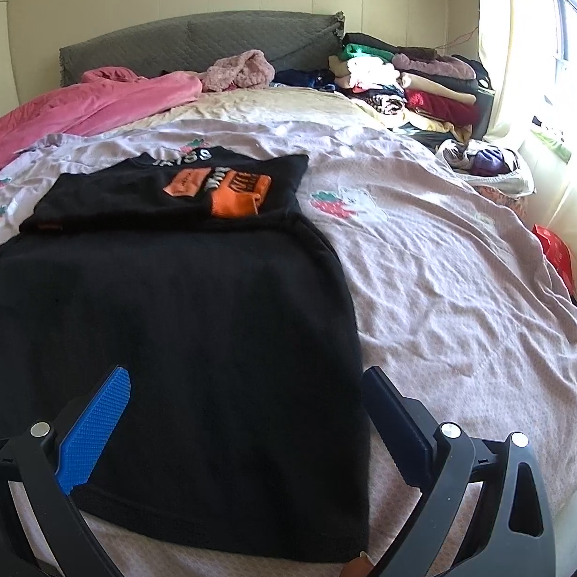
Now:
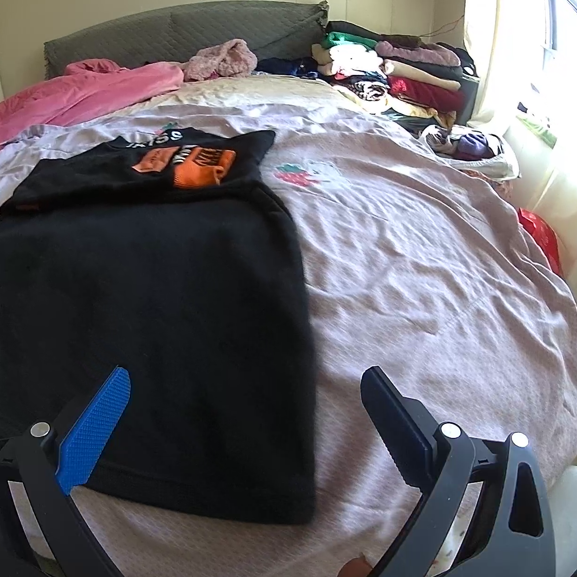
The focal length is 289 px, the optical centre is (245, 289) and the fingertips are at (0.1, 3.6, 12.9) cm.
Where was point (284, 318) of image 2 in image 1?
[339, 369]
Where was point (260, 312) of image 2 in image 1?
[315, 363]
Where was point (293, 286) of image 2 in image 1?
[347, 335]
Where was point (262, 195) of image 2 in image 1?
[306, 230]
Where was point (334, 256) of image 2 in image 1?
[380, 300]
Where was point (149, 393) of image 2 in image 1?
[202, 443]
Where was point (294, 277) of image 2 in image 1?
[348, 325]
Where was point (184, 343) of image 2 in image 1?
[237, 393]
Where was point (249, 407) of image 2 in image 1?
[307, 457]
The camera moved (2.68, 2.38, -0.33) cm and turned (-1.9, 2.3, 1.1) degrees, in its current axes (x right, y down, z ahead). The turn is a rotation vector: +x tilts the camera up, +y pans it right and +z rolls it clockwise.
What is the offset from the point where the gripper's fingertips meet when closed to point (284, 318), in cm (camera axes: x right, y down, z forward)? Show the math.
Match in image 1: (339, 369)
Lens distortion: too large to triangulate
Depth ≈ 16.3 cm
Right of the camera = (x - centre x) * depth / focal length = (284 - 245) * 16.3 / 289 = 2.2 cm
Down from the camera = (y - centre y) * depth / focal length = (318 - 289) * 16.3 / 289 = 1.6 cm
From the fingertips = (right, down, depth) - fingertips = (2.2, 1.6, 16.3) - (0.1, 3.6, 12.9) = (2.1, -2.0, 3.4) cm
Between the fingers? no
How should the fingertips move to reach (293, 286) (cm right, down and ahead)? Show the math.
Match in image 1: (347, 335)
Lens distortion: too large to triangulate
Depth ≈ 17.7 cm
Right of the camera = (x - centre x) * depth / focal length = (293 - 245) * 17.7 / 289 = 2.9 cm
Down from the camera = (y - centre y) * depth / focal length = (286 - 289) * 17.7 / 289 = -0.2 cm
From the fingertips = (right, down, depth) - fingertips = (2.9, -0.2, 17.7) - (0.1, 3.6, 12.9) = (2.8, -3.8, 4.8) cm
Between the fingers? no
